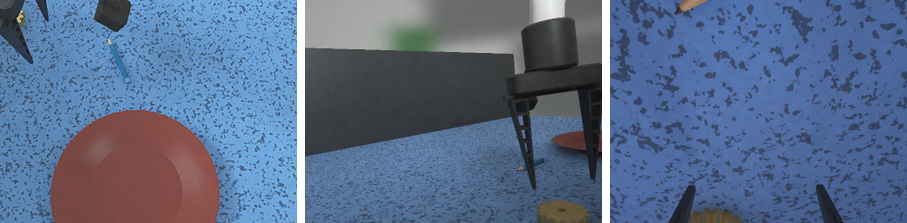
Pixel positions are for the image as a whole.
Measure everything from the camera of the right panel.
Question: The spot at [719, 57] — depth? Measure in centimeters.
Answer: 11.4 centimeters

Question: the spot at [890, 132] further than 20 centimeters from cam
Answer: no

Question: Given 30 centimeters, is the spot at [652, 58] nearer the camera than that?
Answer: yes

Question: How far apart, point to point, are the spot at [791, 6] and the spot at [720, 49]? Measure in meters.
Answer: 0.040 meters

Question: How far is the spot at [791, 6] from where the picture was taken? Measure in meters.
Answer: 0.104 meters

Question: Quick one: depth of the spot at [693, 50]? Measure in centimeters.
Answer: 11.2 centimeters

